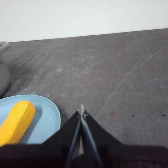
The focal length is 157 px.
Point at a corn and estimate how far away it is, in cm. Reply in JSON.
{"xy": [12, 127], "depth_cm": 24.9}
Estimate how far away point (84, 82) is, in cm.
40.4
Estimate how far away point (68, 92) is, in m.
0.38
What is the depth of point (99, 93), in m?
0.35
